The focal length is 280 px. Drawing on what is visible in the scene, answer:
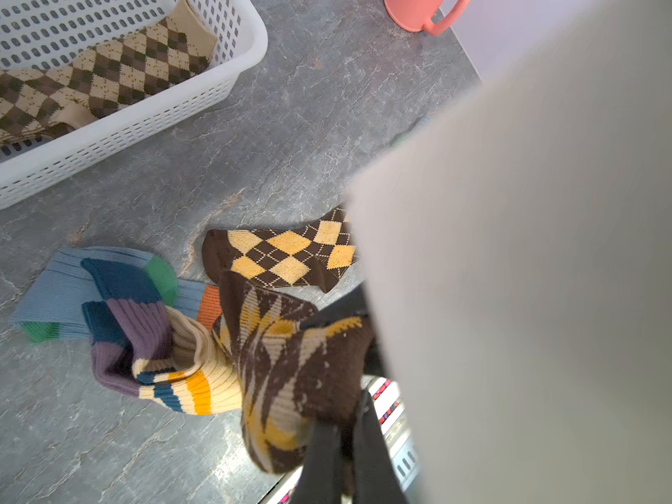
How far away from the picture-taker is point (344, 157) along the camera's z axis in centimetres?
42.5

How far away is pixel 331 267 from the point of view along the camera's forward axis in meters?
0.392

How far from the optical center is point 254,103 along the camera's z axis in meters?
0.389

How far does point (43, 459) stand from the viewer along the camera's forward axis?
274mm

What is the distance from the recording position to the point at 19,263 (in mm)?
286

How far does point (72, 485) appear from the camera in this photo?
0.279 meters

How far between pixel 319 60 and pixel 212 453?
0.512 m

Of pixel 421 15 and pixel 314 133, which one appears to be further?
pixel 421 15

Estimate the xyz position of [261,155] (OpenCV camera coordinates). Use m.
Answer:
(-0.101, -0.122, 0.383)

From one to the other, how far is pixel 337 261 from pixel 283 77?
0.261 metres

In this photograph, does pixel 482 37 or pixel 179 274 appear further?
pixel 482 37

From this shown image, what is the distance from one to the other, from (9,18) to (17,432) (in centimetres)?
39.5

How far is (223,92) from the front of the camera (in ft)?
1.123

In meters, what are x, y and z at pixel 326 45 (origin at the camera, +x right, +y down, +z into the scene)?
(-0.016, -0.302, 0.440)

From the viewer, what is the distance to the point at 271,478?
1.107 feet

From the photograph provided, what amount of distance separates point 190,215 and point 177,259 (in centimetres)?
5.2
